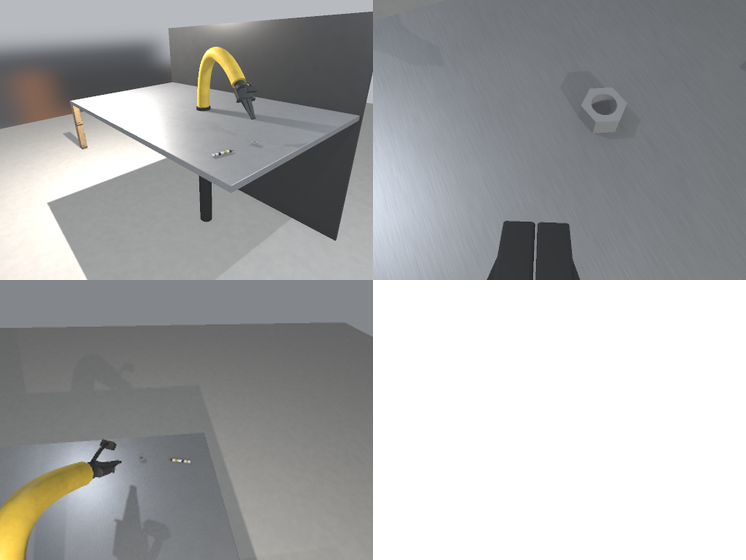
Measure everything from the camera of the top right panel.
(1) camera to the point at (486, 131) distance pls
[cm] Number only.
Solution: 22.5
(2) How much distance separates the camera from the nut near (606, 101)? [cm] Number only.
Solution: 23.5
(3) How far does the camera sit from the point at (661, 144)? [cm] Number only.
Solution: 22.9
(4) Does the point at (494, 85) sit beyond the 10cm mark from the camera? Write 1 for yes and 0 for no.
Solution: 1
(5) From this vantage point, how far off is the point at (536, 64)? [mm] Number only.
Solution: 255
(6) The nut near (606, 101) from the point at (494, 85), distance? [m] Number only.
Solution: 0.077
